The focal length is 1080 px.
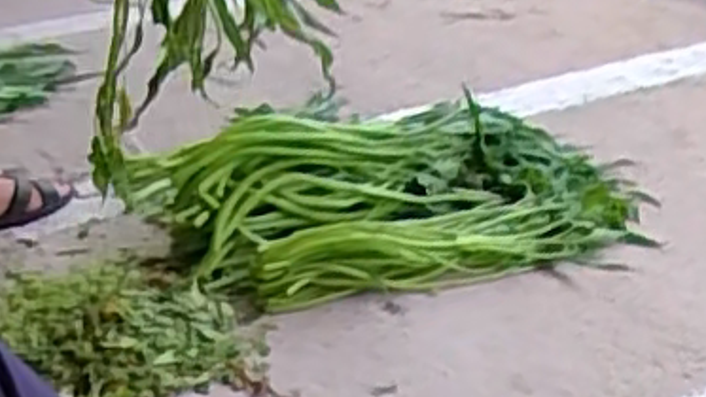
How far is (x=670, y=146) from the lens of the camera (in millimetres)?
1519

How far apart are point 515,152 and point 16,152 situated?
2.538 ft

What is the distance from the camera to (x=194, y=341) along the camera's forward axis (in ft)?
3.659

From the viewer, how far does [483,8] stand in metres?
2.012

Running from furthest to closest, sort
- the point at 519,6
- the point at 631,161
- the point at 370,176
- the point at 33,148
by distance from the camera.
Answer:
1. the point at 519,6
2. the point at 33,148
3. the point at 631,161
4. the point at 370,176

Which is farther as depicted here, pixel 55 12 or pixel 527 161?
pixel 55 12

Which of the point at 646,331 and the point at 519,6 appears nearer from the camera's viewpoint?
the point at 646,331

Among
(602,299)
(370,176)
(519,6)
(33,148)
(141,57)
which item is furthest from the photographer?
(519,6)

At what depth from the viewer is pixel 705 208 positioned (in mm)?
1319

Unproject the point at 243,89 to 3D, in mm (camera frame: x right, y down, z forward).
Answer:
(-166, -165, 1654)

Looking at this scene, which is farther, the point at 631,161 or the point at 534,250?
the point at 631,161

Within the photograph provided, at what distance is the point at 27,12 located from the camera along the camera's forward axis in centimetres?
210.7

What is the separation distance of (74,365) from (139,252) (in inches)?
9.79

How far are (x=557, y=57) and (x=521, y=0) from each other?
0.726 feet

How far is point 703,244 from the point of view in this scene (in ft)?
4.084

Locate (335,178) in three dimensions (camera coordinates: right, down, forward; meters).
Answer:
(-0.020, -0.024, 1.290)

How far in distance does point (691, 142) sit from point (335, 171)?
558 mm

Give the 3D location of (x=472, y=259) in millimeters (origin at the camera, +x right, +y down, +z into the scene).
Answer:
(134, 69, 1213)

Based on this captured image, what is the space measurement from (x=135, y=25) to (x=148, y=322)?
11.77 inches

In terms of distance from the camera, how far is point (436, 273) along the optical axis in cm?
119.8

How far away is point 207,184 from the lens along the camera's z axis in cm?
121.7

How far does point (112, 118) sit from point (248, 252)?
235 mm

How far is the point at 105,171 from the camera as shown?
117.9 centimetres
